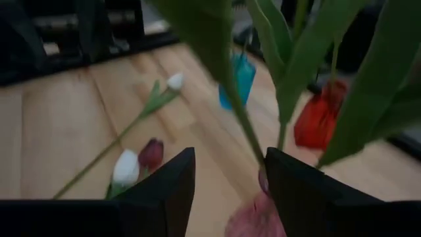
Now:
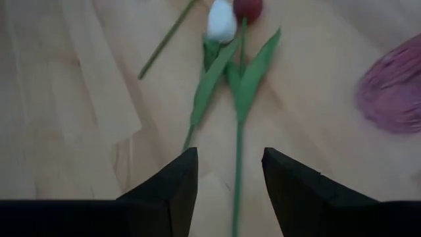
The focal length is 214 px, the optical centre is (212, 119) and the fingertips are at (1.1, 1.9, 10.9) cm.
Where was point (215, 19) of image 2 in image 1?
[121, 167]
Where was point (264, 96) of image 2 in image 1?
out of view
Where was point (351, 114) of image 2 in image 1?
out of view
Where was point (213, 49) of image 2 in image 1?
[116, 189]
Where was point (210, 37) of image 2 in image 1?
[116, 181]
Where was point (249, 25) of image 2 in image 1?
[152, 171]
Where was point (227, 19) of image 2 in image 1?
[131, 167]
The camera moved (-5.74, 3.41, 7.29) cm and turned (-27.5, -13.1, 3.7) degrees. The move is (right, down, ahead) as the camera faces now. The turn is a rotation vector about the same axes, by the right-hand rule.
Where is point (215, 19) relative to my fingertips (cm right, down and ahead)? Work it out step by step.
Same point in image 1: (121, 167)
Lens distortion: small
With the camera's turn undone = (121, 167) rotated by (27.5, 13.1, -3.7) degrees = (175, 66)
Parallax in y = 66 - 19 = 47 px
Pixels from centre = 66 - 119 = -53 px
Depth = (focal length * move down - pixels from centre * move ahead) / parallax = (214 * 3.41 - (-53) * 7.29) / 47 = (729.74 - (-386.37)) / 47 = 1116.11 / 47 = 23.7 cm
Right of the camera = (x - centre x) * depth / focal length = (215 - 212) * 23.7 / 214 = 0.3 cm
Down from the camera = (y - centre y) * depth / focal length = (19 - 119) * 23.7 / 214 = -11.1 cm
From the fingertips = (right, down, depth) - fingertips = (0.3, -11.1, 23.7) - (1.1, 1.9, 10.9) = (-0.8, -13.0, 12.8) cm
If I closed now, would that point be between the fingertips? no
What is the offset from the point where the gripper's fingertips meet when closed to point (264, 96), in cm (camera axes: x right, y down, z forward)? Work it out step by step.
Same point in image 1: out of view, so can't triangulate
Depth: about 21.9 cm
Right of the camera = (x - centre x) * depth / focal length = (264 - 212) * 21.9 / 214 = 5.3 cm
Down from the camera = (y - centre y) * depth / focal length = (96 - 119) * 21.9 / 214 = -2.4 cm
From the fingertips = (right, down, depth) - fingertips = (5.3, -2.4, 21.9) - (1.1, 1.9, 10.9) = (4.2, -4.3, 11.0) cm
If I closed now, would that point be between the fingertips? no
